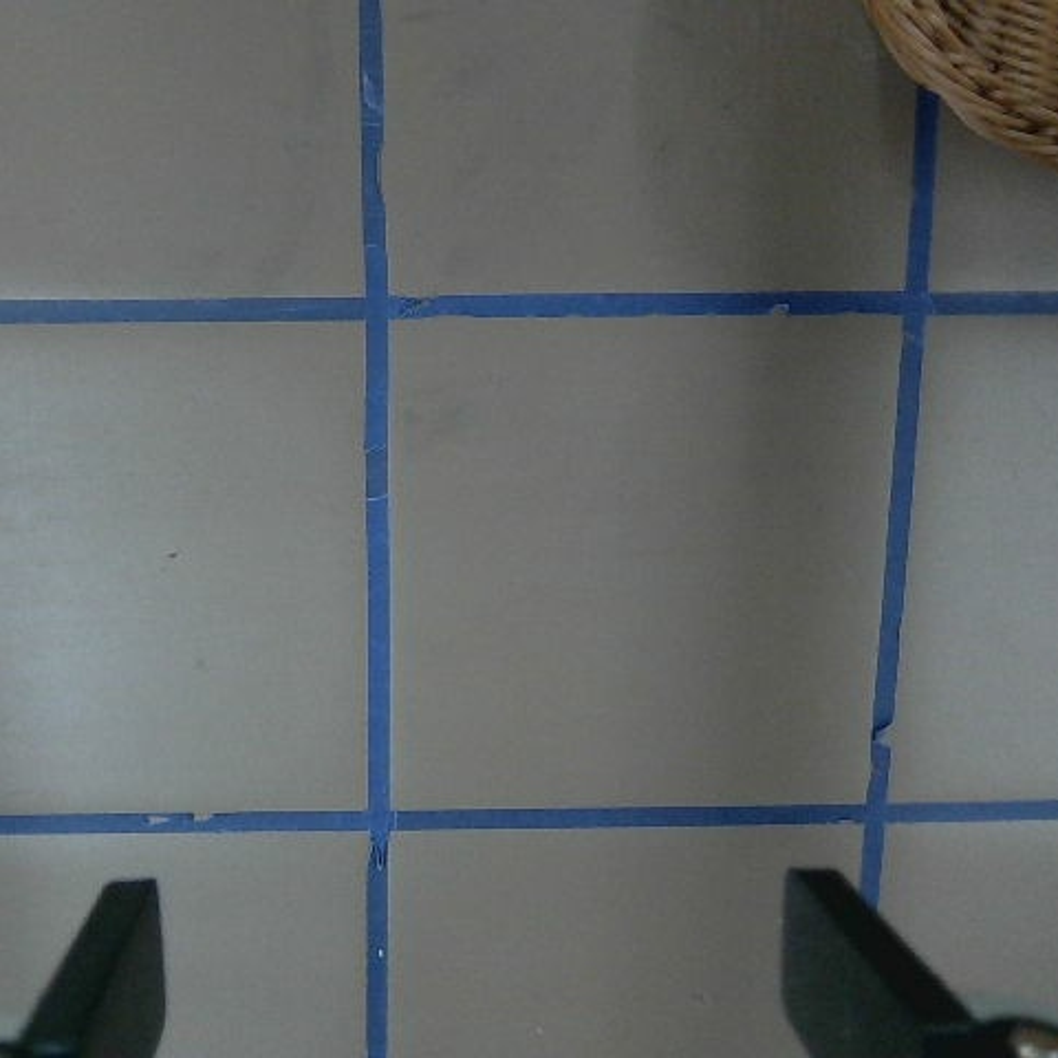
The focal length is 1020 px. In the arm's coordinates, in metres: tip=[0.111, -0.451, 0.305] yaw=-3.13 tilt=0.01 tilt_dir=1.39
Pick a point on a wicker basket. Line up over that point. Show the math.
Wicker basket: pixel (1026, 38)
Going straight down, the gripper lands at: (420, 587)
Gap right in the picture ~ 0.255 m
Gap up in the picture ~ 0.231 m
Picture right, in the arm's axes = (cos(yaw), sin(yaw)) = (cos(-3.13), sin(-3.13)) = (-1.000, -0.012)
Picture up, in the arm's axes = (-sin(yaw), cos(yaw)) = (0.012, -1.000)
Move = gap right * picture right + gap up * picture up = 0.255 * (-1.000, -0.012) + 0.231 * (0.012, -1.000) = (-0.252, -0.234) m
Target = tip + move = (0.111, -0.451) + (-0.252, -0.234) = (-0.141, -0.685) m
Length of the move = sqrt((-0.252)**2 + (-0.234)**2) = 0.344 m
Lined up to begin with (within 0.02 m)? 0.344 >= 0.02, so no
